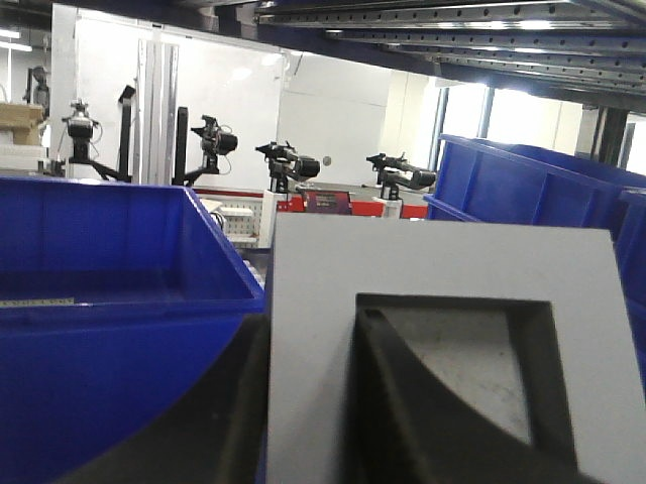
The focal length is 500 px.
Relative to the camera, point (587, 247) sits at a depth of 13.0 cm.
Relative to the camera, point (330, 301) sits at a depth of 10.9 cm.
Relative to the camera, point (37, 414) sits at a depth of 37.4 cm.
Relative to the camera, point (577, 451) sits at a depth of 11.6 cm.
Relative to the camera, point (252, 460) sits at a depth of 8.5 cm.
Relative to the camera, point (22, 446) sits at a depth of 38.1 cm.
